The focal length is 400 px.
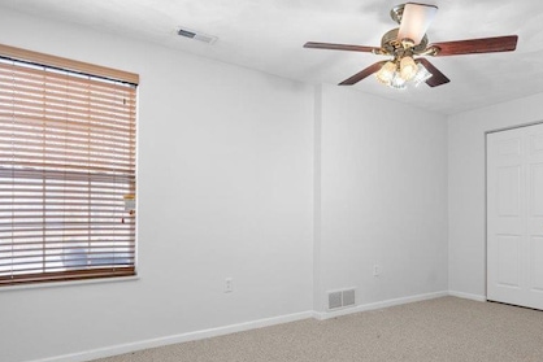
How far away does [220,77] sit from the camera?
12.4ft

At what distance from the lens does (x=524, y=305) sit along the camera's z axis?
4.24 m

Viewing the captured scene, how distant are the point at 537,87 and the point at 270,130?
9.47 ft

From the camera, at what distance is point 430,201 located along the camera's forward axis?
5.03 meters

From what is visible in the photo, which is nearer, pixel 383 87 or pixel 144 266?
pixel 144 266

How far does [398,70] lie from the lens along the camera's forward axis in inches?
106

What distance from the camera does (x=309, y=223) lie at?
13.7 ft

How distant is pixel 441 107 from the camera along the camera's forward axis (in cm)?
493

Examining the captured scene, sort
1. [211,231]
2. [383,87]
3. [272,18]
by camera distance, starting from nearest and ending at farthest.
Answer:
[272,18] → [211,231] → [383,87]

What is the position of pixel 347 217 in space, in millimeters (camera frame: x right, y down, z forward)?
(845, 404, 4292)

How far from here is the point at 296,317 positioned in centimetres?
399

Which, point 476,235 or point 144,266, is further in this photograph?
point 476,235

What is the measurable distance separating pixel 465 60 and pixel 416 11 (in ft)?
4.70

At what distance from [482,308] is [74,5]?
4774mm

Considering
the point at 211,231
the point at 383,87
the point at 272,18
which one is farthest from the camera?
the point at 383,87

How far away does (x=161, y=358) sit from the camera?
2995mm

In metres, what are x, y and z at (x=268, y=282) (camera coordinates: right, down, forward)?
(-0.02, 1.00, 3.88)

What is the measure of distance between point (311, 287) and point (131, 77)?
2566 mm

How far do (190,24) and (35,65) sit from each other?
1105mm

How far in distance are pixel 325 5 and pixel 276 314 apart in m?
2.77

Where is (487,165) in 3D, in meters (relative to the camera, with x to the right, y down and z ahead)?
(2.76, -0.20, 4.80)

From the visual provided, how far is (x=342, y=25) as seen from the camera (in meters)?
2.95
